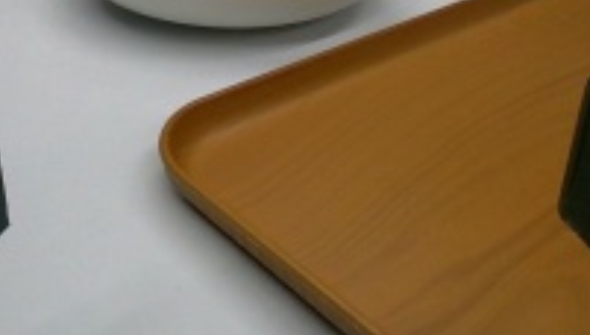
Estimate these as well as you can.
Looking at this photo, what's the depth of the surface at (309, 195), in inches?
8.0 inches

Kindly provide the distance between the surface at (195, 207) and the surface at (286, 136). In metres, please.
0.049 metres

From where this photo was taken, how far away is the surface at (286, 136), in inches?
9.1 inches

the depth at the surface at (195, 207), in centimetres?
19.9 centimetres

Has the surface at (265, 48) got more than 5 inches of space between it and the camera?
Yes

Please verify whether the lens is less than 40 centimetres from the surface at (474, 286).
Yes

